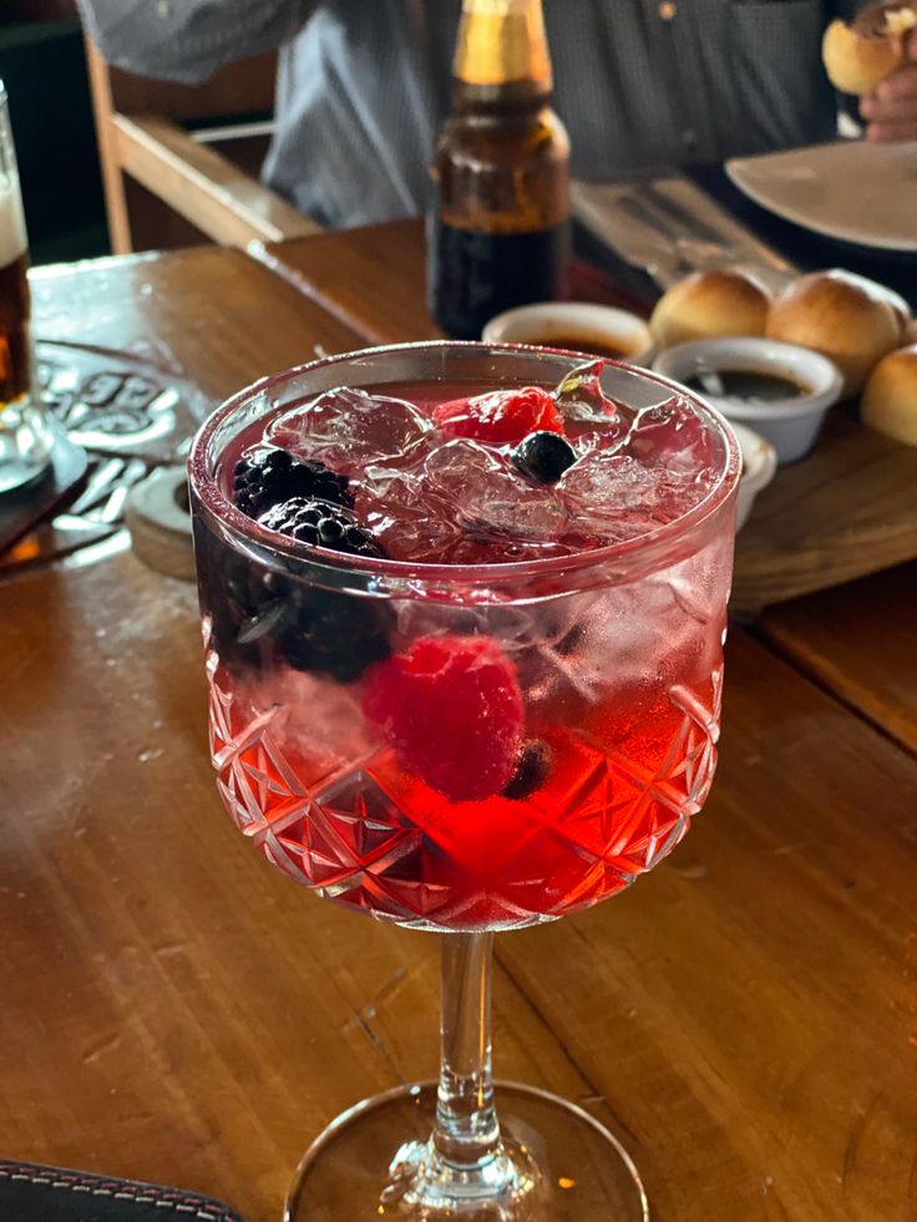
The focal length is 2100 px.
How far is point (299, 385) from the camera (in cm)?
45.8
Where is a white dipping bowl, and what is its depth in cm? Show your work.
Location: (763, 359)
Endpoints: (668, 349), (825, 414)
Apparent span = sqrt((825 - 668)**2 + (414 - 349)**2) = 170 px
Physical span ~ 5.7 cm
Depth = focal length * physical span / apparent span = 2100 * 5.7 / 170 = 70.4 cm
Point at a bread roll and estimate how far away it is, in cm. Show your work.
Location: (839, 322)
Endpoints: (776, 298), (900, 343)
Apparent span = sqrt((900 - 776)**2 + (343 - 298)**2) = 132 px
Physical span ~ 4.5 cm
Depth = focal length * physical span / apparent span = 2100 * 4.5 / 132 = 71.6 cm
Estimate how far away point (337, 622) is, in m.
0.40
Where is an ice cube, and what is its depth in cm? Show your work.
Location: (349, 429)
Endpoints: (268, 431), (431, 426)
Apparent span = sqrt((431 - 268)**2 + (431 - 426)**2) = 163 px
Physical span ~ 3.5 cm
Depth = focal length * physical span / apparent span = 2100 * 3.5 / 163 = 45.1 cm
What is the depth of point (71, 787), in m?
0.55
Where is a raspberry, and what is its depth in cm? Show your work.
Location: (450, 714)
Endpoints: (406, 653), (502, 787)
Apparent span = sqrt((502 - 406)**2 + (787 - 653)**2) = 165 px
Physical span ~ 3.2 cm
Depth = focal length * physical span / apparent span = 2100 * 3.2 / 165 = 40.7 cm
